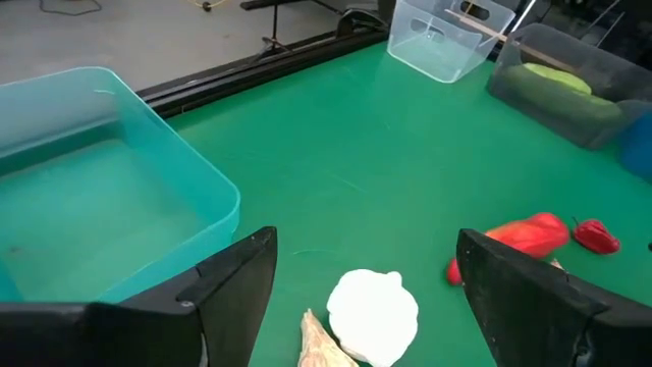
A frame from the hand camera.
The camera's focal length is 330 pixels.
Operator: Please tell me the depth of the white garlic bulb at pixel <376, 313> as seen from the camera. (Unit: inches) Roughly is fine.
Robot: It's roughly 8 inches from the lens.
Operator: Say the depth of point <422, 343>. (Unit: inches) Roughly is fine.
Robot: I'd say 9 inches.
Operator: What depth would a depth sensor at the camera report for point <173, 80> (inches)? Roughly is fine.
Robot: 69 inches from the camera.
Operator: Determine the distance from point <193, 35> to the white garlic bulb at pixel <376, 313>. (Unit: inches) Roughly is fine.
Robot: 94 inches
